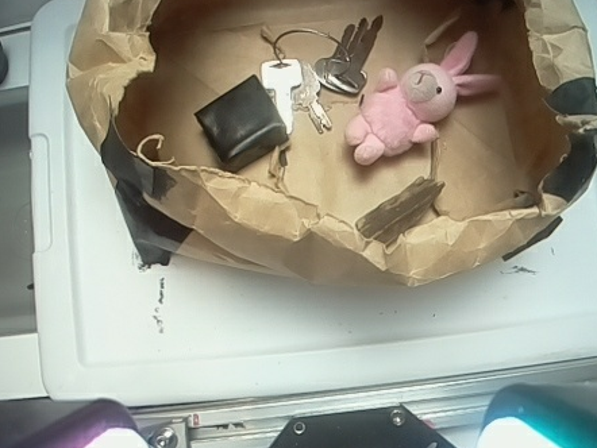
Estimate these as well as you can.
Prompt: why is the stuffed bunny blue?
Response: it's not blue, the stuffed bunny is pink.

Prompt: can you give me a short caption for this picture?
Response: a paper bag holding a few small items

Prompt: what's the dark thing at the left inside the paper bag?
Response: it's a small, shiny black object that looks like a box or a wallet.

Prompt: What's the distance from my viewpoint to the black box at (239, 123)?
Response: About 11.3 inches.

